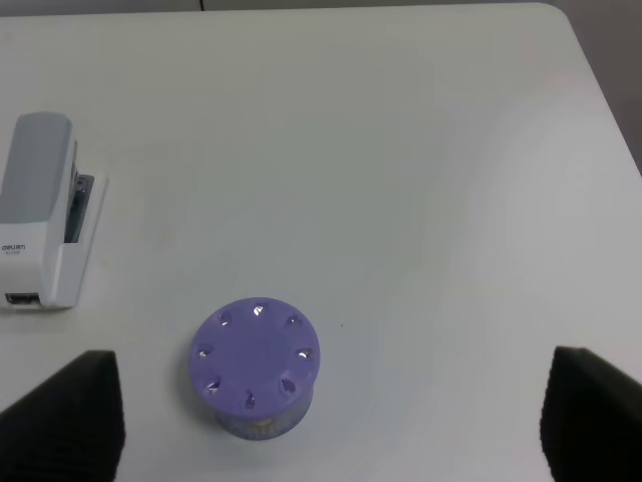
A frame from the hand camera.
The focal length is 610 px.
I need to know which is nearer the camera, point (322,382) or the purple tub @ (256,366). Format: JSON
=> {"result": "purple tub @ (256,366)"}
Which is closer to the camera if you compare point (212,44) and point (121,214)? Format: JSON
=> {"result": "point (121,214)"}
Point (315,43) or point (432,146), which one's closer? Format: JSON
=> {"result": "point (432,146)"}
Point (137,465) is how far from the camera (cm)? Format: JSON
=> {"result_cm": 37.1}
Estimate depth: point (358,37). Answer in cm. Format: JSON
=> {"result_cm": 63.0}
how far apart point (315,43) and the purple tub @ (256,366)
Answer in cm. Format: JSON
=> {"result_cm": 38.8}
Next, the distance between point (121,214) and point (212,44). Answer in cm. Format: JSON
=> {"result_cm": 22.6}
